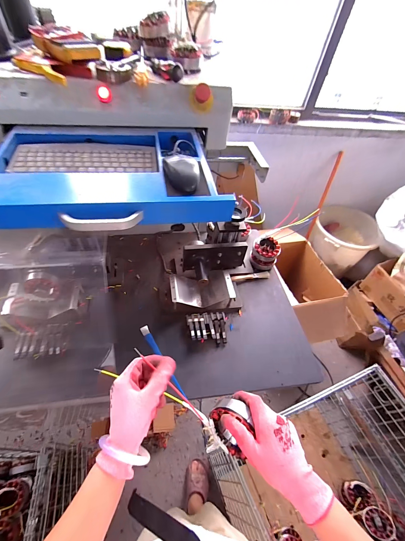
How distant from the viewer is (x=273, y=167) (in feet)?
4.943

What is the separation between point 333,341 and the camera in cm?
154.9

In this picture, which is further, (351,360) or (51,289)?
(351,360)

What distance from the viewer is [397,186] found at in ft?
5.111

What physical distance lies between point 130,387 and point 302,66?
164.3 centimetres

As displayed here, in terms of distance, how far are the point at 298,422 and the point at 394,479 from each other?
0.363 m

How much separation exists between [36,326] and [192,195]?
52.8 cm

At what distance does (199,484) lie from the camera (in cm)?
97.5

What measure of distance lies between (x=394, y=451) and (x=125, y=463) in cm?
105.1

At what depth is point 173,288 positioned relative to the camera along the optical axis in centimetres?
68.7

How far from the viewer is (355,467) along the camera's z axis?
0.999 metres

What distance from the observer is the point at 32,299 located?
2.050 ft

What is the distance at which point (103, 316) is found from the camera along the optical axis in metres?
0.685

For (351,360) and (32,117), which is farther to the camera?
(351,360)

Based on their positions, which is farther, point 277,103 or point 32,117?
point 277,103

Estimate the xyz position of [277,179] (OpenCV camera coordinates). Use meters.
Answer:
(0.437, -0.524, 1.538)

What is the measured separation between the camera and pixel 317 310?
1.247 meters

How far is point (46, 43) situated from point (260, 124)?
1.032m

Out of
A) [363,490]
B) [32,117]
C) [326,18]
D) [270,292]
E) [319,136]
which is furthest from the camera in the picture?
[319,136]

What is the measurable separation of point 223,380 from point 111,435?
374 millimetres

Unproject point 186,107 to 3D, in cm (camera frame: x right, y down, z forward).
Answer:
(-4.2, -37.2, 60.4)

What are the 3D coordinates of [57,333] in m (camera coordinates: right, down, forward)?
(-0.375, 0.165, 0.589)

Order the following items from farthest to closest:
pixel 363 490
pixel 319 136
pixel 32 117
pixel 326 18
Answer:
pixel 319 136, pixel 326 18, pixel 363 490, pixel 32 117
